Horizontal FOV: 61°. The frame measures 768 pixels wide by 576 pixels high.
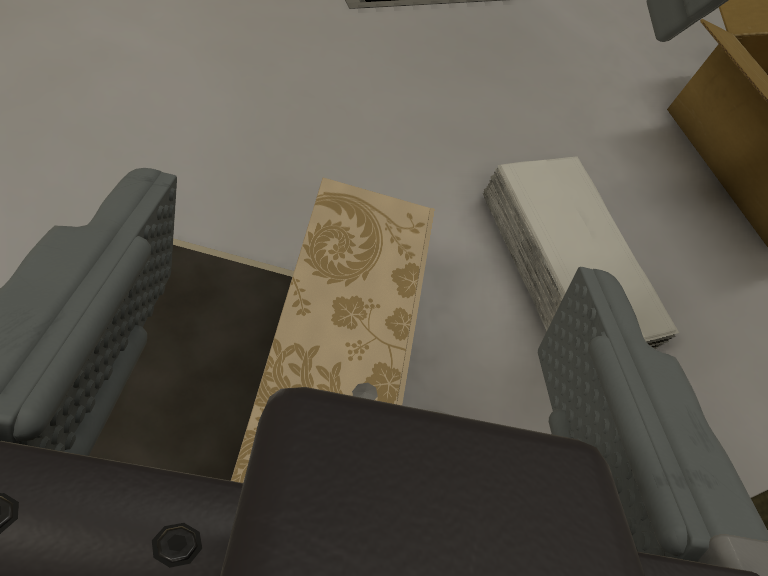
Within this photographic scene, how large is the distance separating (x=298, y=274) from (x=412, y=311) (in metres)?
0.07

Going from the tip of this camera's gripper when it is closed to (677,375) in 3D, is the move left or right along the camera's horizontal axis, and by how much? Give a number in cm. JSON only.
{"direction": "right", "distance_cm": 6.0}

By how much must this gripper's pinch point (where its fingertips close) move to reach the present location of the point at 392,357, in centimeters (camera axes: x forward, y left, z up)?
(22.5, -0.8, -4.5)

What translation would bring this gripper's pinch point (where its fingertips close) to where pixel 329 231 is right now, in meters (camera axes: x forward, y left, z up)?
(0.262, 0.032, 0.032)

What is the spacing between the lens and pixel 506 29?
2.596ft

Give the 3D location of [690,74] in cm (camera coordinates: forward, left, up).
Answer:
(83.0, -39.2, 27.3)

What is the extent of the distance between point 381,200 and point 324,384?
14.2 centimetres

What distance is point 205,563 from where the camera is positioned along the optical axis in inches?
2.51

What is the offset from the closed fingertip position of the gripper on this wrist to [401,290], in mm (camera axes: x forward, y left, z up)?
(251, -14, -6)

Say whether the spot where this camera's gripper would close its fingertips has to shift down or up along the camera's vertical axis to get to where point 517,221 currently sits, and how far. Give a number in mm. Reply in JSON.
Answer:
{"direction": "up", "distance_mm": 55}

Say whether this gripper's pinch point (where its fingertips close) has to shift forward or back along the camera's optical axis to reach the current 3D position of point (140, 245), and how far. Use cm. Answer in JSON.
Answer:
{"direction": "back", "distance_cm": 3.7}

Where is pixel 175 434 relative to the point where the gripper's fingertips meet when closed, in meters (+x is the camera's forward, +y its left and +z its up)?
(0.295, 0.143, -0.107)

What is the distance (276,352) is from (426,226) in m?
0.14

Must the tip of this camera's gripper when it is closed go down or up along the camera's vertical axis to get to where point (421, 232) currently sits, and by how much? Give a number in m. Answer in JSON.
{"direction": "up", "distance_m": 0.033}

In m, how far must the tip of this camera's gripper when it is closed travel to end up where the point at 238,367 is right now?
0.35

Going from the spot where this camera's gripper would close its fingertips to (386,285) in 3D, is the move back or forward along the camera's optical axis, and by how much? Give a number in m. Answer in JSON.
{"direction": "forward", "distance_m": 0.250}

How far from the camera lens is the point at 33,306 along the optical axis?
10.0cm

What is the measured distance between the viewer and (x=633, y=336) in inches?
5.30

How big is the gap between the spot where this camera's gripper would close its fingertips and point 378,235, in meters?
0.27

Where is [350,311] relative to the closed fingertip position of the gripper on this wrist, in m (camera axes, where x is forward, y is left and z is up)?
(0.235, 0.017, -0.019)
